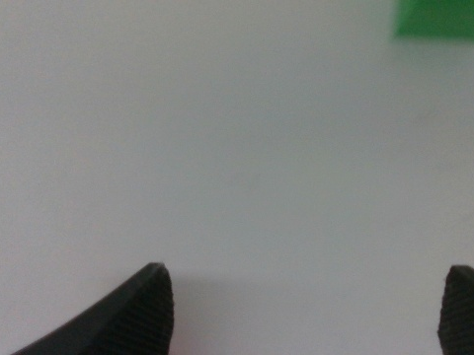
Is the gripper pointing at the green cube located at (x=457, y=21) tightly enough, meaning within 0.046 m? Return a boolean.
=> false
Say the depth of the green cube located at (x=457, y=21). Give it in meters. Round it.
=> about 0.24 m
